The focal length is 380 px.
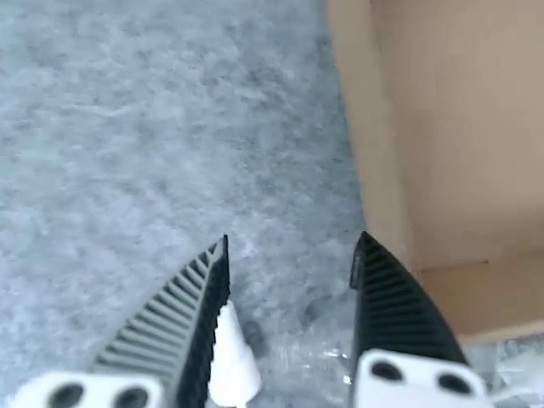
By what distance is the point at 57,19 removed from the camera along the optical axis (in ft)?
0.48

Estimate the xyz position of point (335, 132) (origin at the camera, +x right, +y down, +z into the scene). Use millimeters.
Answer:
(27, -31, 158)

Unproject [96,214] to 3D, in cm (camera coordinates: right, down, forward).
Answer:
(-7.4, 0.3, 16.3)

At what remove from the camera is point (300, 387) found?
7.10 inches

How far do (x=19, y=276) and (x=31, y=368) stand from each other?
4.6 cm

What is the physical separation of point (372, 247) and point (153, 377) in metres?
0.08

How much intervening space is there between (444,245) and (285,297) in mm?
75

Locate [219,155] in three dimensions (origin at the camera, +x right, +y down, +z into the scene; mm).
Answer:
(-21, -22, 159)

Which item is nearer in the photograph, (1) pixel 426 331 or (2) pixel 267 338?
(1) pixel 426 331

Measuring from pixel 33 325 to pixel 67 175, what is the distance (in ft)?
0.24

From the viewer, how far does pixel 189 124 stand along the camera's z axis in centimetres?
15.6

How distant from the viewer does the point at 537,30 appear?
0.497ft

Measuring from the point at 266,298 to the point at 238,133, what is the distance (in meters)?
0.07

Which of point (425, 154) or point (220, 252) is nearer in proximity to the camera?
point (220, 252)

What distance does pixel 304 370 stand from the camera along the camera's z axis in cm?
17.9

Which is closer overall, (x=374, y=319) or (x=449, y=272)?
(x=374, y=319)

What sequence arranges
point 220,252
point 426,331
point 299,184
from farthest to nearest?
1. point 299,184
2. point 220,252
3. point 426,331

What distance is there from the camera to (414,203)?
16.8 centimetres

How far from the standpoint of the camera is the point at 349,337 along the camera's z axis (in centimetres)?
17.5

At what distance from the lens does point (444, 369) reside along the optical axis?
74 mm

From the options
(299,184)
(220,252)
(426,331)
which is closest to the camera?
(426,331)

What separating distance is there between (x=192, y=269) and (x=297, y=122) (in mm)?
75

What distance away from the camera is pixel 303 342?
0.577ft
